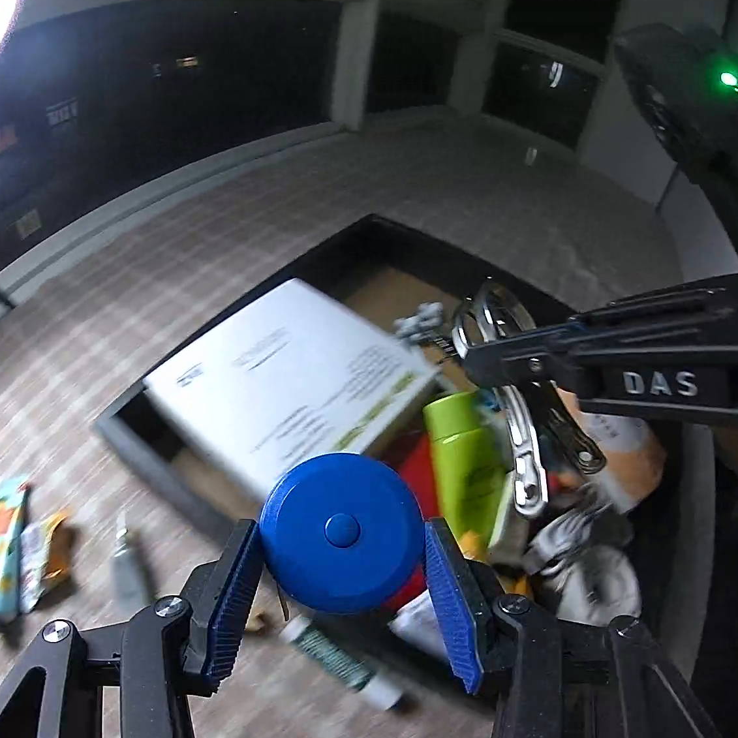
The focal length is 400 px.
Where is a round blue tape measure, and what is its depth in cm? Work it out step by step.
Location: (342, 534)
Edges: (284, 475), (398, 589)
Span in the image = √((398 − 284)² + (589 − 475)²) = 161 px
Physical span ≈ 4.6 cm
Distance = focal length × physical span ÷ span in the image = 400 × 4.6 ÷ 161 = 11.4 cm
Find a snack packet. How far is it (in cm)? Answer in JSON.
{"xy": [45, 557], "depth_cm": 18.5}
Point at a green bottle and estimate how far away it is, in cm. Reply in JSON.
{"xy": [463, 451], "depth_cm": 18.9}
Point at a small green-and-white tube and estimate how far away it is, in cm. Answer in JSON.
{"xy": [342, 660], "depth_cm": 17.5}
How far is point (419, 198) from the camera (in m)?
0.494
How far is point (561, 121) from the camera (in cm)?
79.4
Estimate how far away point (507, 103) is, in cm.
85.2
